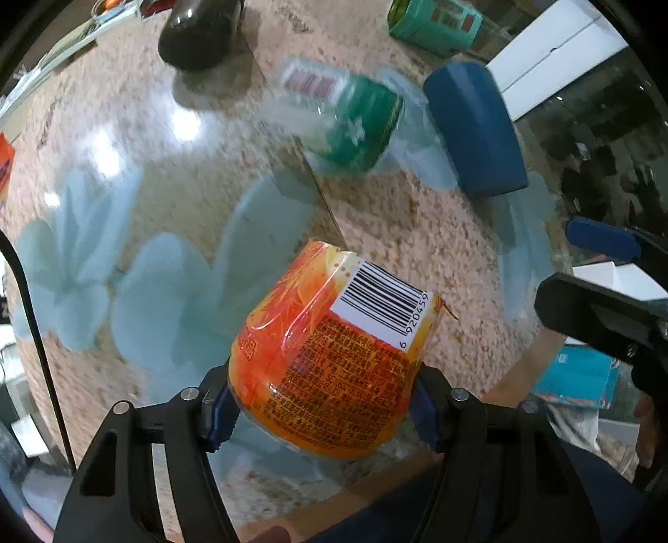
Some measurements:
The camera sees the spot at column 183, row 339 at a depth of 0.138 meters.
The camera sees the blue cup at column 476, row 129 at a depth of 0.153 meters.
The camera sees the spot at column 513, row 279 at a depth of 0.204 meters.
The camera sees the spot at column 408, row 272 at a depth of 0.175 meters.
